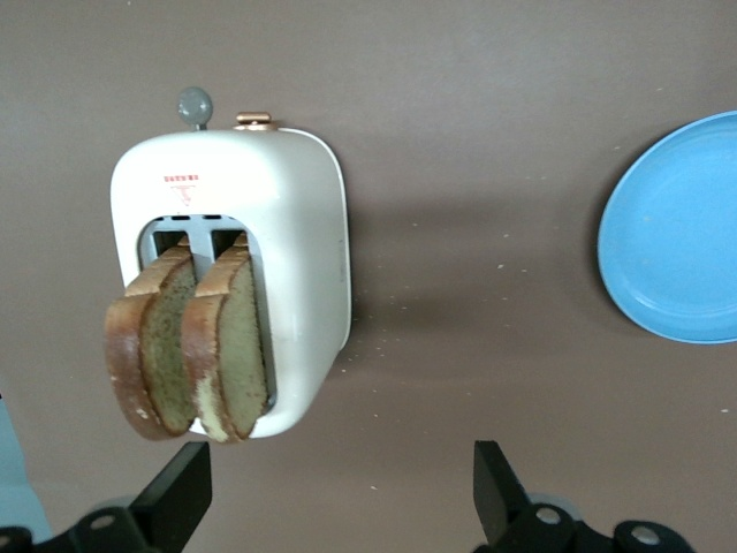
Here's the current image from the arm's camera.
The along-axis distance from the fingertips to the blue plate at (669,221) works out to 0.233 meters.
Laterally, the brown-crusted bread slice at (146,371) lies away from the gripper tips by 0.113 meters left.
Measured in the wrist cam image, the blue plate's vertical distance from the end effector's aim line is 0.094 meters up.
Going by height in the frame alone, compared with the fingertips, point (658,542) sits lower.
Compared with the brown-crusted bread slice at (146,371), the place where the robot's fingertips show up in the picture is lower.
